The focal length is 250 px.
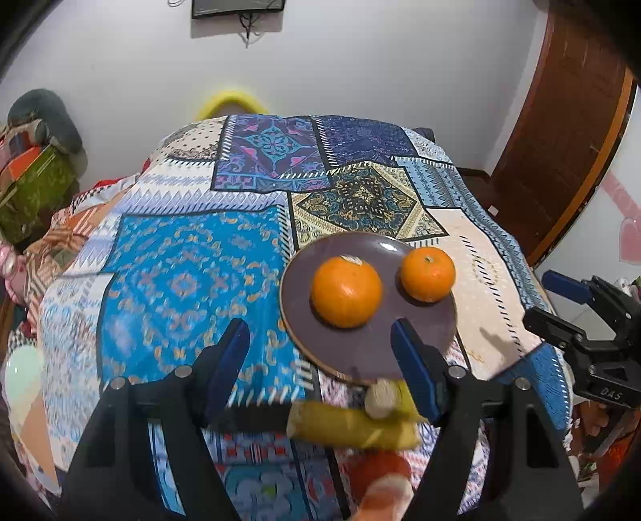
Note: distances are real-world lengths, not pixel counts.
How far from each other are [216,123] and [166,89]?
812mm

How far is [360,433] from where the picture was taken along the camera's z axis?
0.154 metres

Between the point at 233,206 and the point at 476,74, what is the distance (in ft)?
5.869

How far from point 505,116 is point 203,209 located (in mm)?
2275

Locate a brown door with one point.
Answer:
[561, 140]

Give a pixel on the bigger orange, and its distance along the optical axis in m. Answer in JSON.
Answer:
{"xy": [346, 291], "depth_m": 0.213}

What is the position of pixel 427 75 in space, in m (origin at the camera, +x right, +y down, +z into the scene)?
(0.619, -1.075, 1.048)

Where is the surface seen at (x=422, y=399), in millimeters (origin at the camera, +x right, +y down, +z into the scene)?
(35, 50, 72)

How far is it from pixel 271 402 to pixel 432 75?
1.650m

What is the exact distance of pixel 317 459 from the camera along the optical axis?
0.510ft

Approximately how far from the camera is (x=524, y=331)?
257 millimetres

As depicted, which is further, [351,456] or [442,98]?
[442,98]

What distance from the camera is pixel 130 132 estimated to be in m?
0.846

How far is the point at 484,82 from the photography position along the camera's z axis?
3.598ft

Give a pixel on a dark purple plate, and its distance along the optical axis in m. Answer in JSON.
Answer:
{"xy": [360, 348], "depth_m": 0.224}

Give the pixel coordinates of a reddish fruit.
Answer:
(379, 469)

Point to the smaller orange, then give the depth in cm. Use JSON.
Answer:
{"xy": [428, 273], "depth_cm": 24.3}

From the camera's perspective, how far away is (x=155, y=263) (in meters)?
0.238

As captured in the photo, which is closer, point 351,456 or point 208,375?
point 208,375

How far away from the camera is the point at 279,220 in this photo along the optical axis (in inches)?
12.81

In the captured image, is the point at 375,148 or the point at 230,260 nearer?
the point at 230,260

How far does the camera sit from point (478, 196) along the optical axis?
162.1cm
